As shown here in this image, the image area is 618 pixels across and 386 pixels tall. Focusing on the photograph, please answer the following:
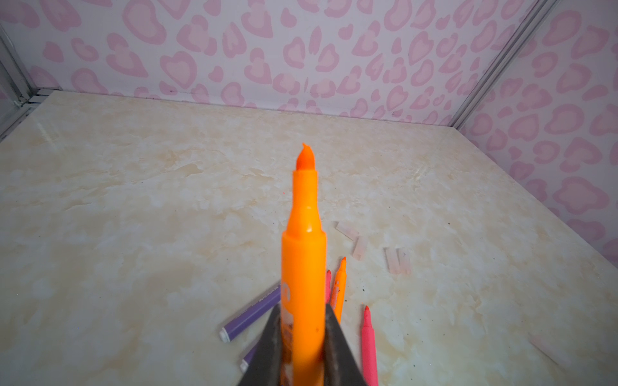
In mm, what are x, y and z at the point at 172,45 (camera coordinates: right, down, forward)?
(-273, -293, 460)

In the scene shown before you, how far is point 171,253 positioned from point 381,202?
362mm

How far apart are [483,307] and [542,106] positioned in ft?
2.040

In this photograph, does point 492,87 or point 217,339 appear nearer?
point 217,339

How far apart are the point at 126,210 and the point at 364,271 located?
34.7 cm

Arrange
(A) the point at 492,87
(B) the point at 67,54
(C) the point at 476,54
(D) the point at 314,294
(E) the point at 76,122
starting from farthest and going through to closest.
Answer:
1. (A) the point at 492,87
2. (C) the point at 476,54
3. (B) the point at 67,54
4. (E) the point at 76,122
5. (D) the point at 314,294

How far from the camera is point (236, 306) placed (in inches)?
9.91

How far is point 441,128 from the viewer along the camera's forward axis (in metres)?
0.749

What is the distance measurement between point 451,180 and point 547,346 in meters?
0.329

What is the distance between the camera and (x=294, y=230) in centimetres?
6.4

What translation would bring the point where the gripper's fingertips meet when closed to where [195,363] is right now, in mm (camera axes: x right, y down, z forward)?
(-102, 106, 118)

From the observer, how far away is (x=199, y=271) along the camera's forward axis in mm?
268

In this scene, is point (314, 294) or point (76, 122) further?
point (76, 122)

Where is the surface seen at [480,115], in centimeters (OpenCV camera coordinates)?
(62.2, -24.9, 74.6)

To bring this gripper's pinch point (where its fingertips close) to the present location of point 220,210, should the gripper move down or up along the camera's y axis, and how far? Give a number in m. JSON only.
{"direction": "up", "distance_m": 0.026}

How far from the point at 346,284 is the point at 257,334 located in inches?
5.09

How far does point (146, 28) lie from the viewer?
43.2 cm

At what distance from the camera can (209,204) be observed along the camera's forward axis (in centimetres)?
33.7

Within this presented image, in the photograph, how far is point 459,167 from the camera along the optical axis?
592 millimetres

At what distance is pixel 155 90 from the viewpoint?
509 millimetres

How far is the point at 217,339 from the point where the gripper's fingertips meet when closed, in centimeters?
18.4

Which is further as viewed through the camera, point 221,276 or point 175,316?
point 221,276

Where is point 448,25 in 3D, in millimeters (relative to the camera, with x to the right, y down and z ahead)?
(391, -414, 572)

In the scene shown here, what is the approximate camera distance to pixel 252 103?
1.920 ft

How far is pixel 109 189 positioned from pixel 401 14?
0.696 meters

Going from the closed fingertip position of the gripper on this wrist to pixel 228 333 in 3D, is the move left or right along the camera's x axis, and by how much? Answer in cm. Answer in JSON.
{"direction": "left", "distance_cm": 7.3}

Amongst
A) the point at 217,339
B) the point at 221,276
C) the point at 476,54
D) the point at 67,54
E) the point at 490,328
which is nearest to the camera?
the point at 217,339
